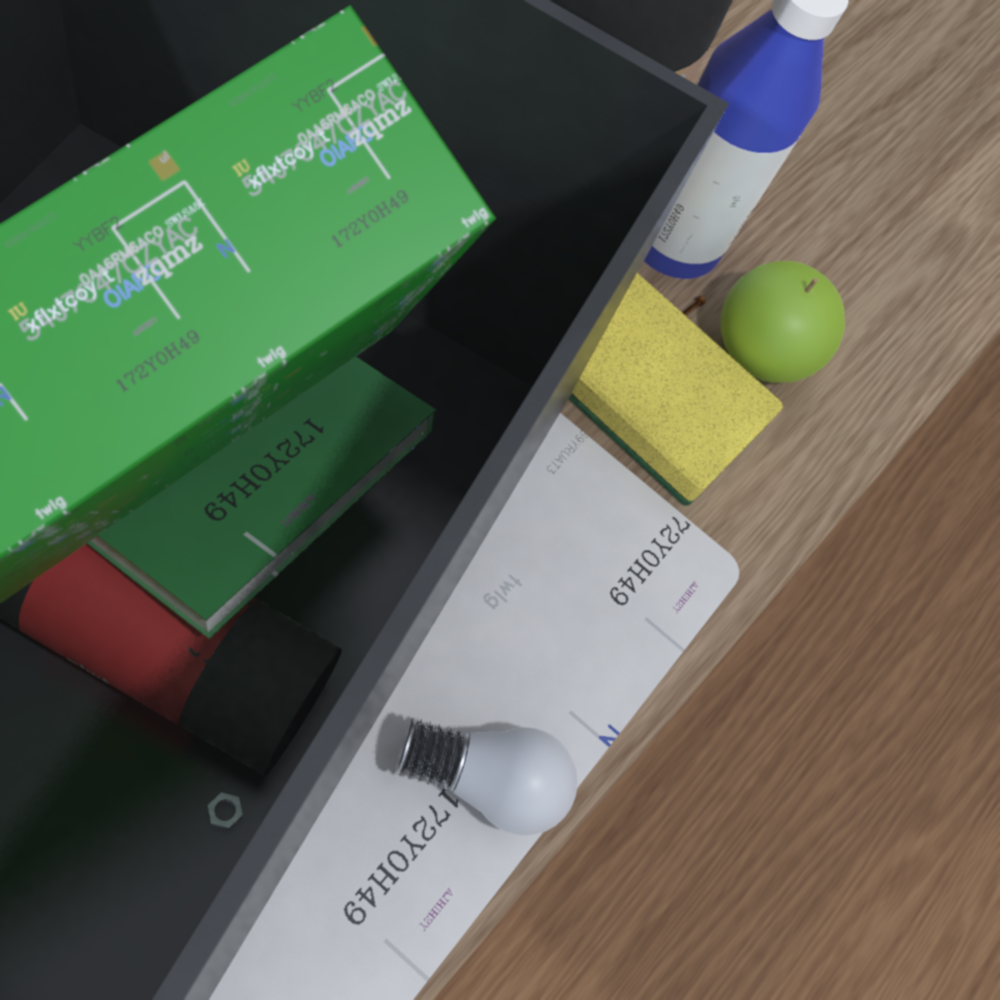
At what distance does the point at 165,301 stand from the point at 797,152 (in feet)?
1.786

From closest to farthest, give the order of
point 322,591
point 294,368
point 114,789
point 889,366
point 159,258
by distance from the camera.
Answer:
1. point 159,258
2. point 294,368
3. point 114,789
4. point 322,591
5. point 889,366

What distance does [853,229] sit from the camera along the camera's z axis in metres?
0.701

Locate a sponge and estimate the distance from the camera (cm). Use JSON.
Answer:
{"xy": [671, 394], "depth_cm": 59.5}

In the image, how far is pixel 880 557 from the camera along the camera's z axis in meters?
1.400

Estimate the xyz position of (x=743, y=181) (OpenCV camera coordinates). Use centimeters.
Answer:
(12.2, -15.9, 58.2)

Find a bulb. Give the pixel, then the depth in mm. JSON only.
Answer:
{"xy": [496, 772], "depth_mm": 482}

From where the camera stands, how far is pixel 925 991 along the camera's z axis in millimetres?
1200

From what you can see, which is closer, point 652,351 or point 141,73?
point 141,73

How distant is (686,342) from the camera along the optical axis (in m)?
0.610

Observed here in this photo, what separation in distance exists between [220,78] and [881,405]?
388 mm

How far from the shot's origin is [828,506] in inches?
24.32

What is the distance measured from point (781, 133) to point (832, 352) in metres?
0.119

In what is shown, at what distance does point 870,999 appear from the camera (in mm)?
1185

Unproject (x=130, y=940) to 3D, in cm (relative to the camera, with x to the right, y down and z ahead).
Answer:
(-14.7, 17.5, 46.1)

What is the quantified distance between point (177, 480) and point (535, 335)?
19.3 centimetres

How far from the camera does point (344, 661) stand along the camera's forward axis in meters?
0.524

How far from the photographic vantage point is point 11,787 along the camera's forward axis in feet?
1.557

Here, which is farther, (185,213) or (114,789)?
(114,789)
